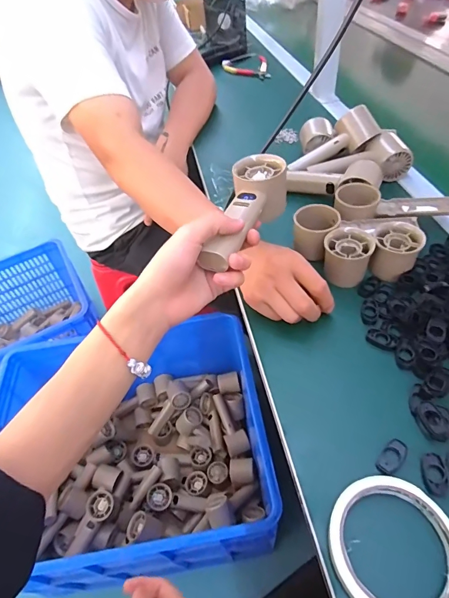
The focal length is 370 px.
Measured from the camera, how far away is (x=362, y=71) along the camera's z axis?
7.274 feet

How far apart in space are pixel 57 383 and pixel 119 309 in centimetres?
8.4

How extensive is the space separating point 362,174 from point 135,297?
0.40 meters

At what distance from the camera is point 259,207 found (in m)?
0.38

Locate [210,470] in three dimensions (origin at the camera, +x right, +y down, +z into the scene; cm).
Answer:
(-3.5, 43.2, 93.8)

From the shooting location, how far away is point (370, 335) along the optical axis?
0.41 m

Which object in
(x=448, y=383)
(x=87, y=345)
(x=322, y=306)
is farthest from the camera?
(x=322, y=306)

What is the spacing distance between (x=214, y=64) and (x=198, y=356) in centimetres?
78.5

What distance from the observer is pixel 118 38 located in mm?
617

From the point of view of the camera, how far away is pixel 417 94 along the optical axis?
209.9cm

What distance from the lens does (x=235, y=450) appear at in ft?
3.04

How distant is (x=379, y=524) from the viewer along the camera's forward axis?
298 mm

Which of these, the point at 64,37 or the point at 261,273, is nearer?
the point at 261,273

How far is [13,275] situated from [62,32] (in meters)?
0.86

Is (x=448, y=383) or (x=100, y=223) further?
(x=100, y=223)

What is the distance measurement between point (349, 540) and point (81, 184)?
28.72 inches

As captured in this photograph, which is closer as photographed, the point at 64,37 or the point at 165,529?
the point at 64,37

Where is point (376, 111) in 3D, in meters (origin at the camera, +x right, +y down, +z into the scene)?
(0.932, -1.148, 2.281)

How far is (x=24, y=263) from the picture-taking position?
1213 millimetres

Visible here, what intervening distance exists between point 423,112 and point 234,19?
4.961ft

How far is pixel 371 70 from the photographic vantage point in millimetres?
2193

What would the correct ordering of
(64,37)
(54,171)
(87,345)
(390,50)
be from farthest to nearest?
(390,50) > (54,171) > (64,37) > (87,345)

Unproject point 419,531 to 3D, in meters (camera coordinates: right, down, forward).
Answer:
(0.152, 0.182, 0.291)
